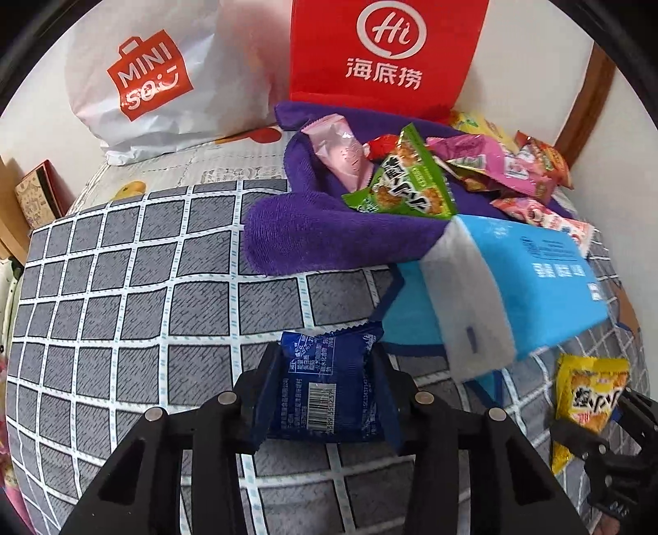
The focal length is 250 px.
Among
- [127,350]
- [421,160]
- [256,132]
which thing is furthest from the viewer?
[256,132]

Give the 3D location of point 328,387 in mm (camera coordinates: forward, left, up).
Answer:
(109, -2, -46)

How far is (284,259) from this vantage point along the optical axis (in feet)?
0.486

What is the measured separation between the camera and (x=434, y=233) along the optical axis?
147 mm

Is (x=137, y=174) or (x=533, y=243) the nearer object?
(x=533, y=243)

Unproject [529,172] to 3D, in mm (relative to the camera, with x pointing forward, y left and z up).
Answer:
(187, -222, 123)

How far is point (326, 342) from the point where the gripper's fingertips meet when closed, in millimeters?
14

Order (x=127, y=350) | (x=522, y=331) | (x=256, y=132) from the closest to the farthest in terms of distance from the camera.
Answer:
(x=522, y=331) → (x=127, y=350) → (x=256, y=132)

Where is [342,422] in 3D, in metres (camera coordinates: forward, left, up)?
(0.103, -0.008, -0.062)

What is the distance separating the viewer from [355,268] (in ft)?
0.534

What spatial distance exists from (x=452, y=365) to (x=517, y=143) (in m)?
0.577

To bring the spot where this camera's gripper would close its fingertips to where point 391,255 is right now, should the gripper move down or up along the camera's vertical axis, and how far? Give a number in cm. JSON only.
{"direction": "up", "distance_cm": 5.4}

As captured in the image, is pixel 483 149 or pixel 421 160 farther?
pixel 483 149

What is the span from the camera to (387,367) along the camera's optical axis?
98 mm

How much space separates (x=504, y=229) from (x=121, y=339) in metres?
0.247

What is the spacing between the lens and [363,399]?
0.349ft

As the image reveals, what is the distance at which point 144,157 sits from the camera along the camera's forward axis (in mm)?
228

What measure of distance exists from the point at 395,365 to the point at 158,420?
119 mm

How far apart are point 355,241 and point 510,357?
10.4 cm

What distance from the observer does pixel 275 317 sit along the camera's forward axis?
0.471 feet

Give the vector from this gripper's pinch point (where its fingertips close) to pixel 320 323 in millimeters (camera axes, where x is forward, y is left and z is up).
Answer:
(13, 3, 13)

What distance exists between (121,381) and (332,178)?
214 millimetres

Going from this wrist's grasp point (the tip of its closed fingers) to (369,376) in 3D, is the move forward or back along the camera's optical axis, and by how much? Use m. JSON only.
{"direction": "back", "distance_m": 0.019}

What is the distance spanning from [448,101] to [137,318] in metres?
0.415

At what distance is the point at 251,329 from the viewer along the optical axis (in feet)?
0.453

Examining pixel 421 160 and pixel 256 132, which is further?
pixel 256 132

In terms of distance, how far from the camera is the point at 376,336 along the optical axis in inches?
4.76
